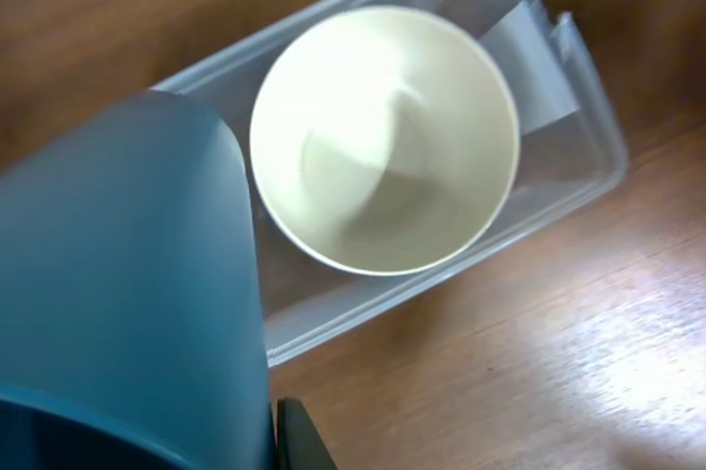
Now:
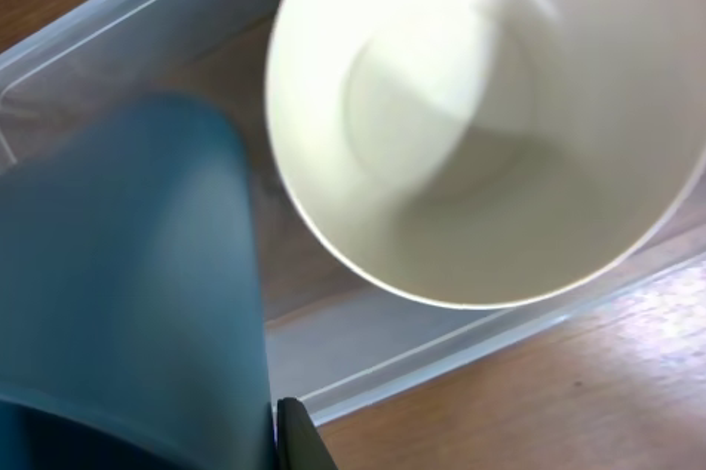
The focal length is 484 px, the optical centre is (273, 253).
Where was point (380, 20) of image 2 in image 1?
[322, 109]
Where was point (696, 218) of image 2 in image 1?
[552, 240]
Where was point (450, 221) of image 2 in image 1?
[376, 235]
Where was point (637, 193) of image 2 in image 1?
[481, 202]
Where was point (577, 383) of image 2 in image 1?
[490, 368]
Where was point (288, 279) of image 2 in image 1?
[267, 290]
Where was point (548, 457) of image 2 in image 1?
[476, 433]
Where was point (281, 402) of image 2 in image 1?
on the gripper
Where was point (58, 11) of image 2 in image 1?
[110, 106]
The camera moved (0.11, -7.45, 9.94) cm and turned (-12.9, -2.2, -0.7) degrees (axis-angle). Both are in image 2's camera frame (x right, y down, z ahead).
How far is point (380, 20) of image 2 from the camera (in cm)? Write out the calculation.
Match in image 1: (322, 109)
Lens distortion: small
With the camera's turn undone = (322, 109) rotated by (12.9, 2.2, 0.7) degrees = (350, -21)
Disparity in y = -21 - 20 = -41 px
Pixels from centre = -21 - 253 = -274 px
Depth = (focal length * move down - pixels from centre * move ahead) / disparity = (484 * (-7.45) - (-274) * 9.94) / (-41) = (-3605.8 - (-2723.56)) / (-41) = -882.24 / (-41) = 21.5 cm
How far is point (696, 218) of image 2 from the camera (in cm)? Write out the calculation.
Match in image 1: (552, 240)
Lens distortion: small
With the camera's turn undone = (552, 240) rotated by (12.9, 2.2, 0.7) degrees = (588, 130)
Disparity in x = 588 - 696 = -108 px
Pixels from centre = 588 - 273 = 315 px
Depth = (focal length * move right - pixels from centre * move ahead) / disparity = (484 * 0.11 - 315 * 9.94) / (-108) = (53.24 - 3131.1) / (-108) = -3077.86 / (-108) = 28.5 cm
